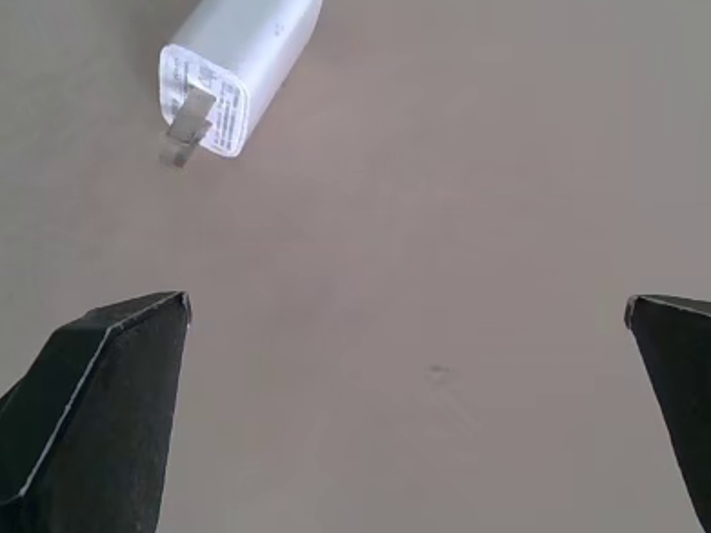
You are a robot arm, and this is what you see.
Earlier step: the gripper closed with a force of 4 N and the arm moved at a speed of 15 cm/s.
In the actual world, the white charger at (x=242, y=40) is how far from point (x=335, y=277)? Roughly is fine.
7 centimeters
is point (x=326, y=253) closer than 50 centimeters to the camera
yep
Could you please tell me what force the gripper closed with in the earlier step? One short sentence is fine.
The gripper closed with a force of 4 N.
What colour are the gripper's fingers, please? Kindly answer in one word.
Black
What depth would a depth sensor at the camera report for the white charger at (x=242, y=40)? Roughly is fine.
That's 17 centimeters.
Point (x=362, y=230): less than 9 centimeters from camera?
nope
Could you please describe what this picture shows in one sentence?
A white plug-in charger with metal prongs lies on a plain greyish-brown surface, with the two dark fingers of a gripper visible at the left and right edges.
